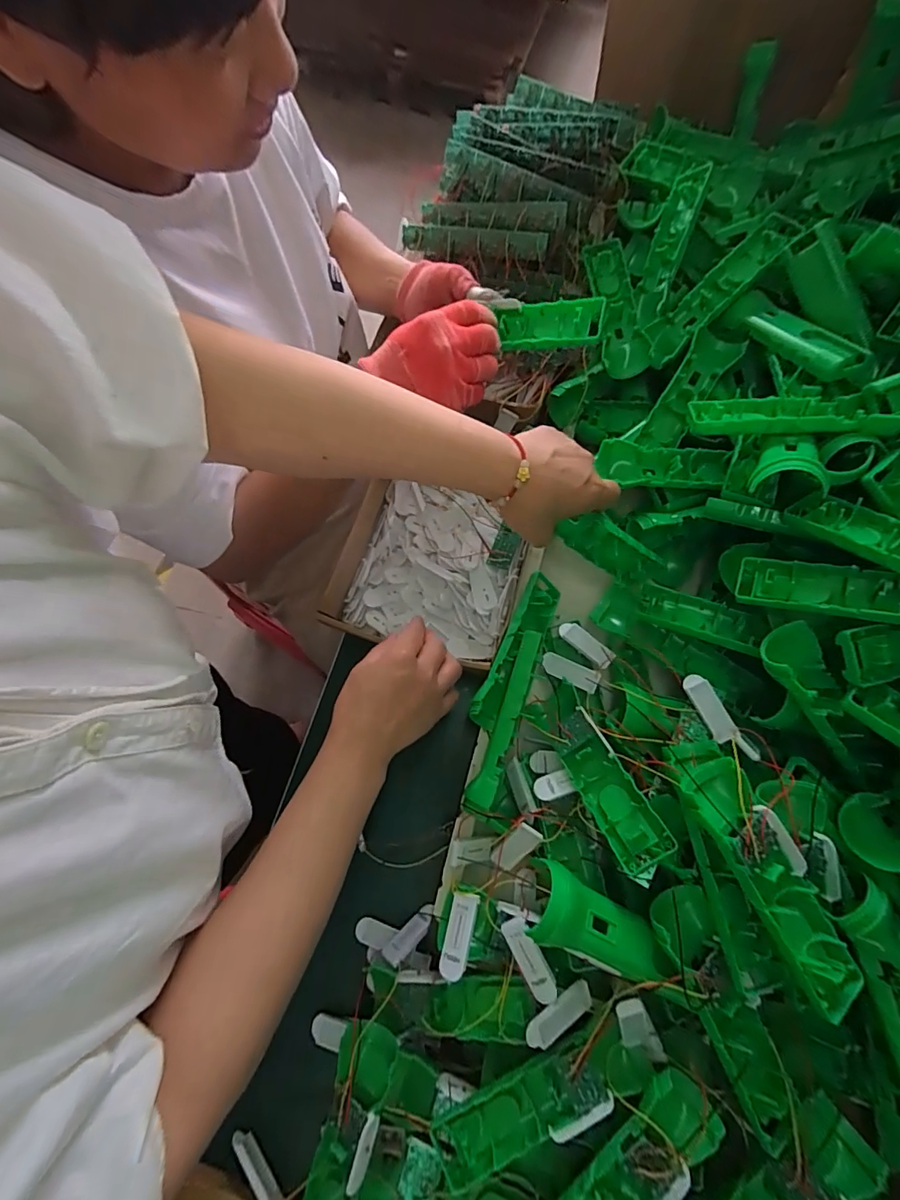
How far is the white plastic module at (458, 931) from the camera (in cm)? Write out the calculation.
Endpoints: (467, 893), (448, 983)
Actual span ≈ 7.3 cm
Span in the image = sqrt((467 - 448)^2 + (983 - 893)^2) = 92 px
Focal length ≈ 480 px
Distance from the camera = focal length * actual span / span in the image = 480 * 7.3 / 92 = 38.1 cm
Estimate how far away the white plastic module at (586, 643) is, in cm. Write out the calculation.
Endpoints: (561, 624), (610, 664)
Actual span ≈ 6.2 cm
Span in the image = sqrt((610 - 561)^2 + (664 - 624)^2) = 63 px
Distance from the camera = focal length * actual span / span in the image = 480 * 6.2 / 63 = 47.2 cm
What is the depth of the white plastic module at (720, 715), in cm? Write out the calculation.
Endpoints: (690, 674), (754, 762)
Actual span ≈ 8.9 cm
Span in the image = sqrt((754 - 690)^2 + (762 - 674)^2) = 109 px
Distance from the camera = focal length * actual span / span in the image = 480 * 8.9 / 109 = 39.2 cm
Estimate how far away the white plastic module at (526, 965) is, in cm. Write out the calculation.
Endpoints: (508, 919), (552, 1003)
Actual span ≈ 7.3 cm
Span in the image = sqrt((552 - 508)^2 + (1003 - 919)^2) = 95 px
Distance from the camera = focal length * actual span / span in the image = 480 * 7.3 / 95 = 36.9 cm
